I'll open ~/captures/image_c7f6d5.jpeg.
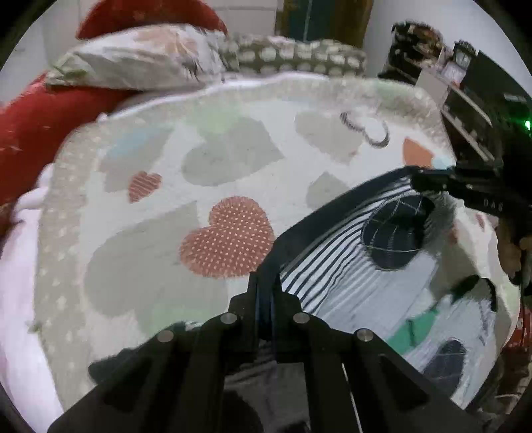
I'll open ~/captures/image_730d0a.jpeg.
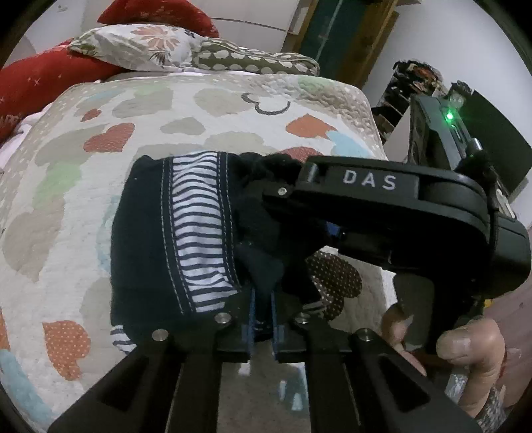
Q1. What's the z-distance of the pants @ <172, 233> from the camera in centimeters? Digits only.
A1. 10.8

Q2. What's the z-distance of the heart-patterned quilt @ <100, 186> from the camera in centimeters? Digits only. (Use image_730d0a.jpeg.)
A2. 17.6

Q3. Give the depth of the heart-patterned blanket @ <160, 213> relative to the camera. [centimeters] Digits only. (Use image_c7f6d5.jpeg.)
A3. 19.2

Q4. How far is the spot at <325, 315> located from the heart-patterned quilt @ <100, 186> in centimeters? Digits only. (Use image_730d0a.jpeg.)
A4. 27.4

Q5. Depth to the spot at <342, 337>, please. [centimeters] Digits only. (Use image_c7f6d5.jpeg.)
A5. 6.5

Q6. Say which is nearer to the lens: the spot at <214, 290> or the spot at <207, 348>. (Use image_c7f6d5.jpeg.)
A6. spot at <207, 348>

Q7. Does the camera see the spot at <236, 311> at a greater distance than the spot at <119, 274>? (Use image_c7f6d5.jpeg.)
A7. No

